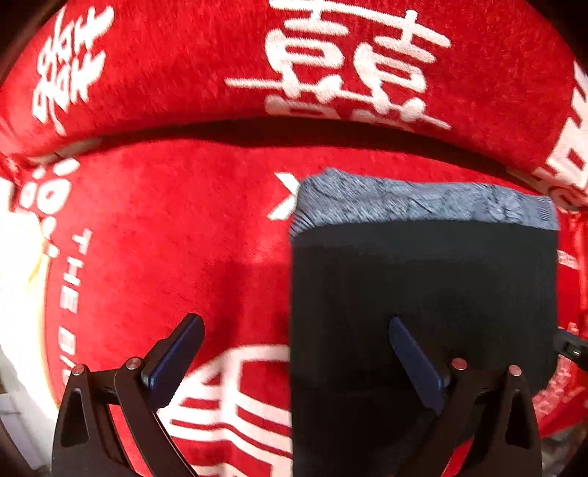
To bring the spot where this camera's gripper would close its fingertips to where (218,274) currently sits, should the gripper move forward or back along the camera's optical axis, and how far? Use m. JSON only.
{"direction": "forward", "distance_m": 0.069}

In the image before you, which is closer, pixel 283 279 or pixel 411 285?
pixel 411 285

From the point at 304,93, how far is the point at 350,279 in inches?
5.89

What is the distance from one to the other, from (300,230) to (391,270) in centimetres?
5.8

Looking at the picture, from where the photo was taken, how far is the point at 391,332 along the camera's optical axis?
0.319ft

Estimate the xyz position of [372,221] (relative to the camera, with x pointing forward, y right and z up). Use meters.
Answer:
(0.125, 0.044, 0.017)

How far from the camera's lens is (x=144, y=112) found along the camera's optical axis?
0.533 ft

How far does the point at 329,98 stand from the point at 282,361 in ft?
0.73

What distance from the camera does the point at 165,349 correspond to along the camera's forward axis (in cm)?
7.8

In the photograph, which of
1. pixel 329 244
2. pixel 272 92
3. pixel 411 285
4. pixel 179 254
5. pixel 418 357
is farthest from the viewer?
pixel 179 254

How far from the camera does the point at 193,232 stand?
20.1cm

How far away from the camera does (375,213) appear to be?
0.411 feet

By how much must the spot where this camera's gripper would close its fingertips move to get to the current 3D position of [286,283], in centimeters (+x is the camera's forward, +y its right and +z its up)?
(6.7, -0.8, 0.6)

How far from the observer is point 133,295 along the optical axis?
175mm

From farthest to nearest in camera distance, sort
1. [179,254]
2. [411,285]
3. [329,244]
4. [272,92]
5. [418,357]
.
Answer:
[179,254] > [272,92] > [329,244] > [411,285] > [418,357]

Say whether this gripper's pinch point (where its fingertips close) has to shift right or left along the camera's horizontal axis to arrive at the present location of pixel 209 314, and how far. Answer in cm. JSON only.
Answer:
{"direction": "left", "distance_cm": 7.8}

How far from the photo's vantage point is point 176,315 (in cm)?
17.9

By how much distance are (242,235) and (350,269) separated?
5.02 inches

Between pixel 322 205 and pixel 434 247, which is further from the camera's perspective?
pixel 322 205

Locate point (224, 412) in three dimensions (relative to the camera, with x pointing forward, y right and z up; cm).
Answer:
(17.2, -6.9, -15.8)

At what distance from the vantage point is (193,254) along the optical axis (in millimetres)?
197

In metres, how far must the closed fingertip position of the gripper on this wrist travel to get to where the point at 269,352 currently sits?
0.08

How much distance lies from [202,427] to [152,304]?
0.13 metres

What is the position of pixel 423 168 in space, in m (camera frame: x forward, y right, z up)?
(0.206, 0.137, 0.088)

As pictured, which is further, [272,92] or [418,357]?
[272,92]

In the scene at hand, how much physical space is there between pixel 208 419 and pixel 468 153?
421mm

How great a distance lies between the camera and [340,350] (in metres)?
0.10
